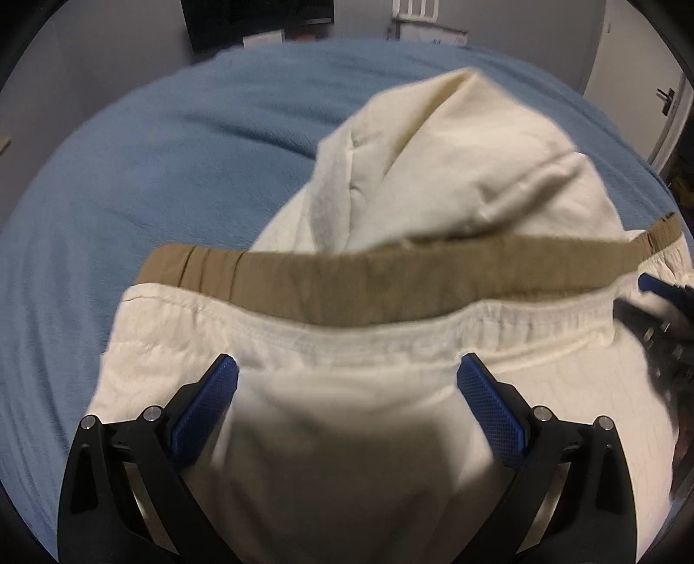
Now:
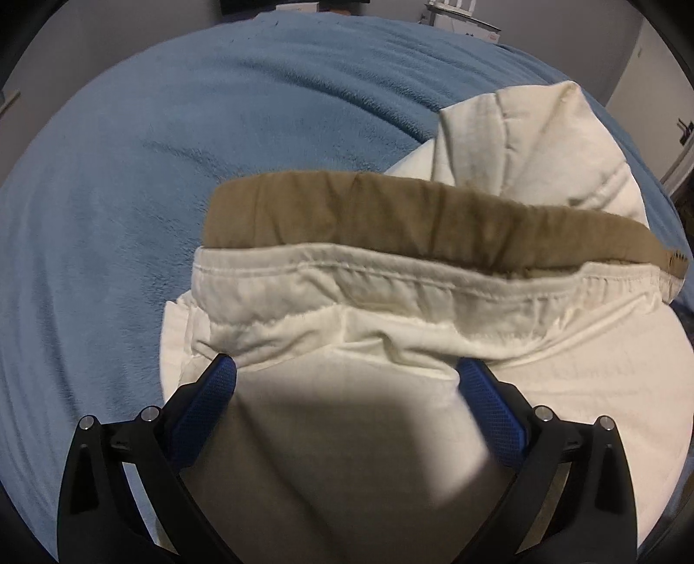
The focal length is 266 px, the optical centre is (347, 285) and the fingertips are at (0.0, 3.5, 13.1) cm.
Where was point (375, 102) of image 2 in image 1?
[294, 138]
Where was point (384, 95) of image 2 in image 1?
[305, 129]
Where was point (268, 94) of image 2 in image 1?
[201, 149]
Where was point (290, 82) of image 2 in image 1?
[223, 132]
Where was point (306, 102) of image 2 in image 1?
[232, 151]
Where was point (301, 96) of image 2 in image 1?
[228, 145]
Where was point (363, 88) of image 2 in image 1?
[285, 126]
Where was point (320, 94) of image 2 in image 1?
[245, 140]
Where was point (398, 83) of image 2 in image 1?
[325, 110]
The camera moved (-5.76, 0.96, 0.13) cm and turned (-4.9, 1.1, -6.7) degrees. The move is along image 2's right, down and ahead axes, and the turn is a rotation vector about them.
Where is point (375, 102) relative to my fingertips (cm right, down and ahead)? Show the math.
In image 1: (294, 138)
Lens distortion: too large to triangulate
Depth by eye ~ 19.5 cm
Right of the camera ~ 2.5 cm
Down from the camera ~ -16.2 cm
Offset = (right, down, depth) - fingertips = (2.5, -16.2, 19.5) - (0.0, 3.5, 13.1) = (2.5, -19.7, 6.4) cm
If I closed now, would that point be between the fingertips? no
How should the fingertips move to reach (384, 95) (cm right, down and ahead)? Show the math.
In image 1: (305, 129)
Lens distortion: too large to triangulate
Depth by eye ~ 19.8 cm
Right of the camera ~ 3.4 cm
Down from the camera ~ -17.4 cm
Offset = (right, down, depth) - fingertips = (3.4, -17.4, 19.8) - (0.0, 3.5, 13.1) = (3.4, -20.9, 6.7) cm
If I closed now, would that point be between the fingertips? no
